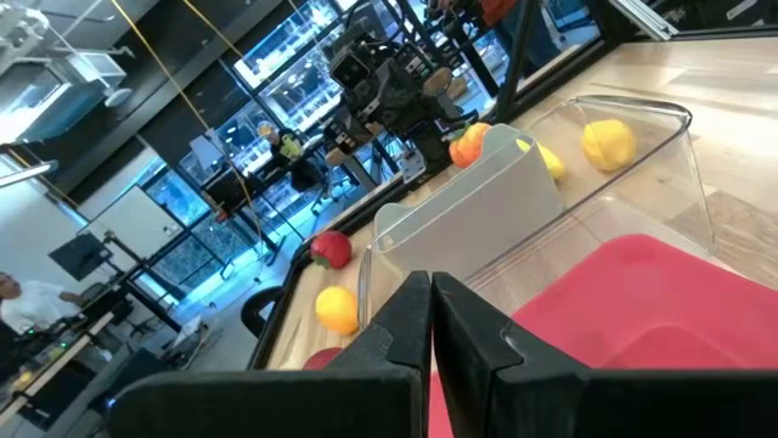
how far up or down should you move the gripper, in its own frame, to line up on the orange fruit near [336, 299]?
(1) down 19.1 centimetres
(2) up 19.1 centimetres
1
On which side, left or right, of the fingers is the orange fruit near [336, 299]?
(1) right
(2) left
2
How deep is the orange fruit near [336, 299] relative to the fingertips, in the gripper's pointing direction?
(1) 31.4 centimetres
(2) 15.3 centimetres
1
